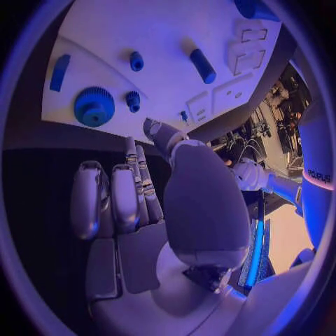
**Question:** What is the depth separation between the gear near (94, 105) and the spot at pixel (195, 122), the farther of the two?
1: 39.0 centimetres
2: 18.8 centimetres
3: 9.1 centimetres
**Answer:** 2

**Question:** Which one is deeper in the image, the spot at pixel (135, 80) or the spot at pixel (154, 116)?
1: the spot at pixel (135, 80)
2: the spot at pixel (154, 116)
**Answer:** 2

**Question:** Would the spot at pixel (120, 85) be more than 20 centimetres from the camera in this shot?
1: Yes
2: No
**Answer:** 2

**Question:** Tell me if the spot at pixel (230, 80) is nearer to the camera than 6.4 centimetres.
1: Yes
2: No
**Answer:** 2

**Question:** Using depth, how far is the spot at pixel (120, 85) from the gear near (94, 105)?
1: 3.9 centimetres
2: 1.9 centimetres
**Answer:** 1

